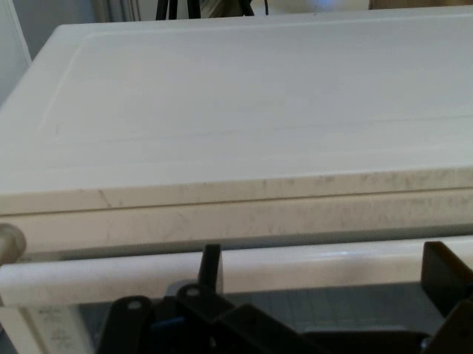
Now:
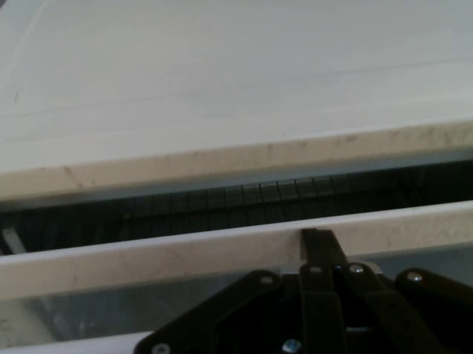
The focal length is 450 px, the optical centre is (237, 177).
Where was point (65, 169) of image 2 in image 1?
[99, 191]
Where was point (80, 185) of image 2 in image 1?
[109, 205]
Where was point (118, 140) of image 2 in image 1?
[142, 170]
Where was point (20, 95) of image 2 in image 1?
[60, 128]
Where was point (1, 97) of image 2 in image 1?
[44, 129]
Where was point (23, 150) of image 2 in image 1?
[65, 175]
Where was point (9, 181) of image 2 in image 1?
[52, 199]
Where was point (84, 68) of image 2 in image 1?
[113, 108]
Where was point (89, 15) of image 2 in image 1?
[116, 61]
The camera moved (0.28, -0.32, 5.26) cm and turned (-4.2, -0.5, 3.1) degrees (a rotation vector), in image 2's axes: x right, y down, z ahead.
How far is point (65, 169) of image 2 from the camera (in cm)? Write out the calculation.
In image 1: (99, 191)
Lens distortion: small
With the camera's turn undone = (99, 191) rotated by (4.2, 0.5, -3.1) degrees = (103, 165)
Shift in x = 103 − 65 = 38 px
Pixels from centre = 103 − 237 = -134 px
Depth = (focal length × move right − pixels from centre × move ahead) / shift = (450 × 0.28 − (-134) × 5.26) / 38 = (126 − (-704.84)) / 38 = 830.84 / 38 = 21.9 cm
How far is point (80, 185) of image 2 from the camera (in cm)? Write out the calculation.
In image 1: (109, 205)
Lens distortion: small
With the camera's turn undone = (109, 205) rotated by (4.2, 0.5, -3.1) degrees = (114, 179)
Shift in x = 114 − 80 = 34 px
Pixels from centre = 114 − 237 = -123 px
Depth = (focal length × move right − pixels from centre × move ahead) / shift = (450 × 0.28 − (-123) × 5.26) / 34 = (126 − (-646.98)) / 34 = 772.98 / 34 = 22.7 cm
